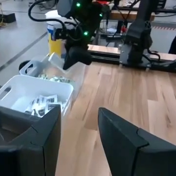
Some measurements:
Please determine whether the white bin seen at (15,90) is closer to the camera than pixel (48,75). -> Yes
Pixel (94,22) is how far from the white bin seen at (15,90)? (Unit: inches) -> approx 12.2 inches
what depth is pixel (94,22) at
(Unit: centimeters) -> That's 42.8 centimeters.
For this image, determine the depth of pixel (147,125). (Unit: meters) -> Roughly 0.454 meters.
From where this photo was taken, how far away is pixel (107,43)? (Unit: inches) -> Around 102.4 inches.
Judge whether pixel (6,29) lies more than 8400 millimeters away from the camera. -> No
